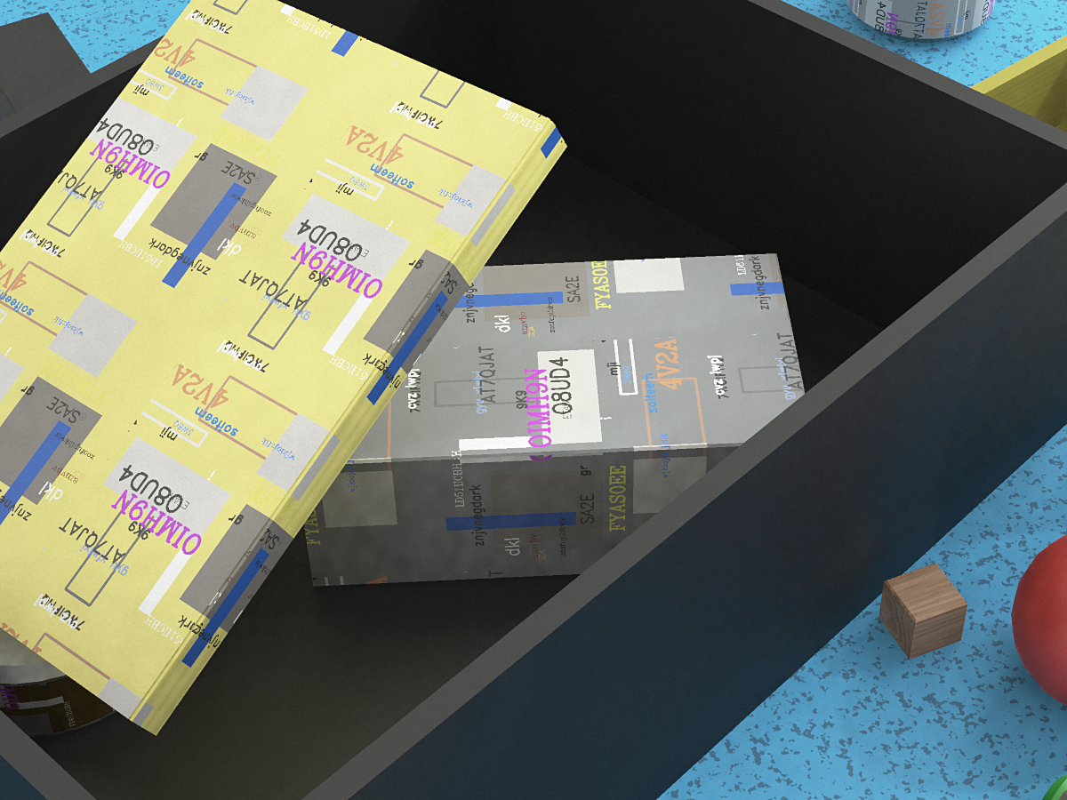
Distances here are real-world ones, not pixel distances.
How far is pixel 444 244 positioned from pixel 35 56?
11.61 inches

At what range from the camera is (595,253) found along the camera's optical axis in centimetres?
82.8

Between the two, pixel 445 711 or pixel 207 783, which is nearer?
pixel 445 711

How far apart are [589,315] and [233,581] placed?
179 mm

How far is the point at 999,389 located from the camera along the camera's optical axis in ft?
2.251

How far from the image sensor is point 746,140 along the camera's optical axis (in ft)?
2.591

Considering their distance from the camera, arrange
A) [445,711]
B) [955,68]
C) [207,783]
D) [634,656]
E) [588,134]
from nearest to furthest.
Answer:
1. [445,711]
2. [634,656]
3. [207,783]
4. [588,134]
5. [955,68]

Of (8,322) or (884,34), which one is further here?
(884,34)

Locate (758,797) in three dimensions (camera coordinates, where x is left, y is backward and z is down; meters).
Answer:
(-0.070, -0.635, 0.125)

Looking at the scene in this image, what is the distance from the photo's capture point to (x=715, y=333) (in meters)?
0.700

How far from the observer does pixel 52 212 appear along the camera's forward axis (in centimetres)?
67.3

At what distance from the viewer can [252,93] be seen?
0.667 metres

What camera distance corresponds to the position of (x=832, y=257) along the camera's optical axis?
790mm

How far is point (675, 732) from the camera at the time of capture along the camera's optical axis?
62.2 cm

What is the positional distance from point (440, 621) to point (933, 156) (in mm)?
241

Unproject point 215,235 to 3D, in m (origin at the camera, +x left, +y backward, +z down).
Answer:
(0.102, -0.647, -0.053)

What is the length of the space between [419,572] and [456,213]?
14.0 centimetres
